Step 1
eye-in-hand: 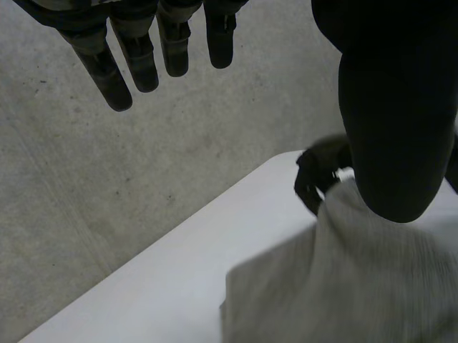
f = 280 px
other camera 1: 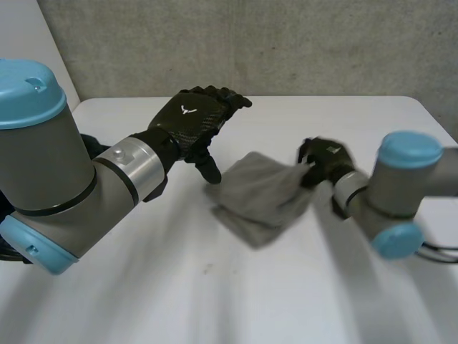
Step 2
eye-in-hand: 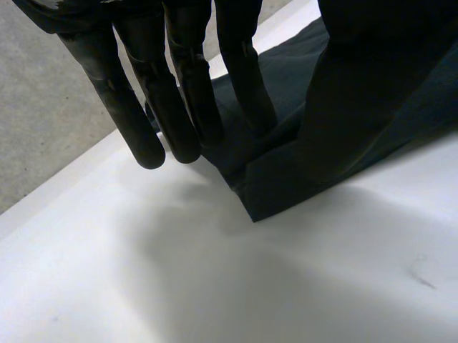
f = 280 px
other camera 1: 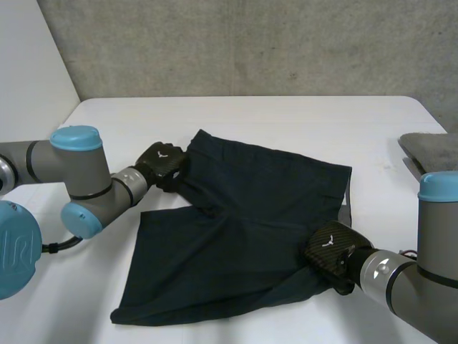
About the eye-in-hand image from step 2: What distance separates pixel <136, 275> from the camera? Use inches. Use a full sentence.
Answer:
The camera sees pixel <136, 275> at a depth of 5.4 inches.
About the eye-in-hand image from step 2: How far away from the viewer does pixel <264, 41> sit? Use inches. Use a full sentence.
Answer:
The photo places pixel <264, 41> at a depth of 18.4 inches.
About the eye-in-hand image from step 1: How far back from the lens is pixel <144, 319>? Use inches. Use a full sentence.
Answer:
From the lens, pixel <144, 319> is about 16.4 inches away.
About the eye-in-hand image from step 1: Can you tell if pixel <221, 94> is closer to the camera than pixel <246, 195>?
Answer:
No.
